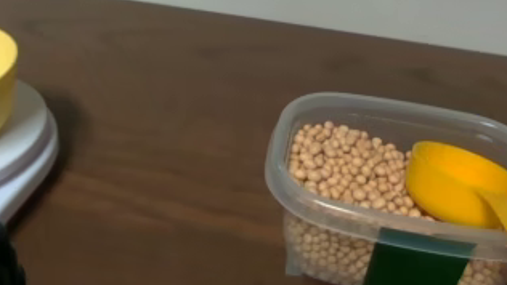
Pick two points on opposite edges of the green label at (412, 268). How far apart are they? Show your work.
Real span ≈ 4.5 cm
Edges: (373, 256), (457, 282)
Span in pixels = √((457 - 373)² + (282 - 256)²) = 88 px
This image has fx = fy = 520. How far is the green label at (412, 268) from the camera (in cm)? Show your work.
Distance = focal length × real span / span in pixels = 520 × 4.5 / 88 = 26.6 cm
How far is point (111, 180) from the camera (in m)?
0.363
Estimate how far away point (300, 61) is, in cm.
54.2
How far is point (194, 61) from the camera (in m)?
0.523
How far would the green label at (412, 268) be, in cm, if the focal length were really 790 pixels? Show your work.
Distance = focal length × real span / span in pixels = 790 × 4.5 / 88 = 40.4 cm
